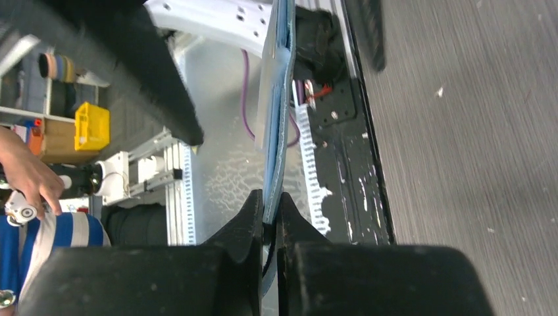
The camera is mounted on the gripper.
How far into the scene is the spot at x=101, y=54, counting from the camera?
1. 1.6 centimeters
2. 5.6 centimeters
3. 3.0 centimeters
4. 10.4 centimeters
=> 4
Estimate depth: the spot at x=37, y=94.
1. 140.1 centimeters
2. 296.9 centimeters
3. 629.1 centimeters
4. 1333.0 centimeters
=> 2
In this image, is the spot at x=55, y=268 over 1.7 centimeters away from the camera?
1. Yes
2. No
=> 1
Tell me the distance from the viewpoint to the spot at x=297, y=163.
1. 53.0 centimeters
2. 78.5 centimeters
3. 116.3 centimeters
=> 1
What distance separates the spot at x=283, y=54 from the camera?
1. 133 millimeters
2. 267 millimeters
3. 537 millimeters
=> 1
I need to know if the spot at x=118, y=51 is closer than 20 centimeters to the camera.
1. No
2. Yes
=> 2
